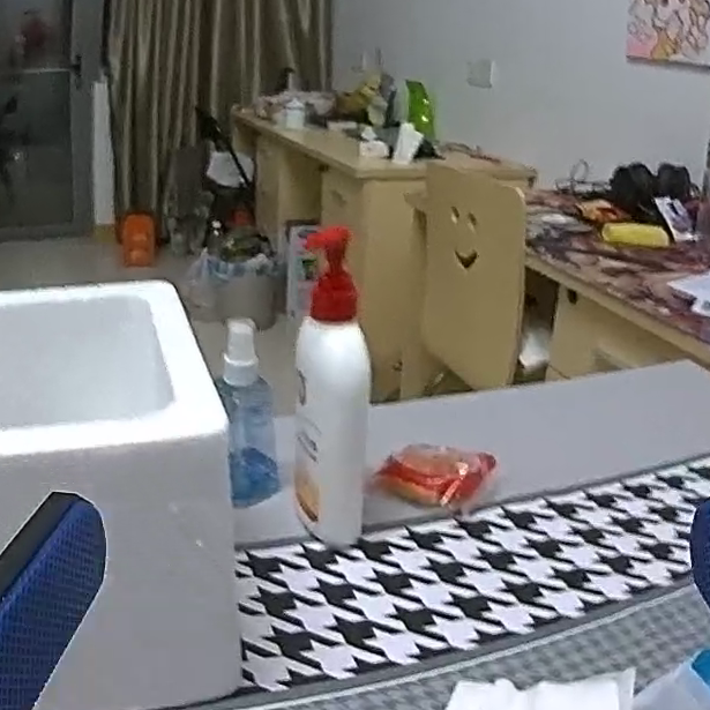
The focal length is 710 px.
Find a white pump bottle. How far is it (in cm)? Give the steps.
Location: (329, 398)
Endpoints: (296, 385), (371, 387)
Size in pixels = √((371 − 296)² + (387 − 385)²) = 75 px
Physical size ≈ 4.4 cm
Depth = focal length × physical size ÷ size in pixels = 710 × 4.4 ÷ 75 = 41.7 cm
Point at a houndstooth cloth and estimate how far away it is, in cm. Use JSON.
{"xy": [390, 595], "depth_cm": 39.1}
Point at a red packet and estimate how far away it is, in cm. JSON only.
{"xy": [436, 479], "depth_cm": 47.8}
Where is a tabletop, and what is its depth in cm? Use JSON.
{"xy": [575, 410], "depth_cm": 63.3}
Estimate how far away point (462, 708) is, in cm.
28.9
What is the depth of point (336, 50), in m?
3.675
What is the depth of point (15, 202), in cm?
352.2
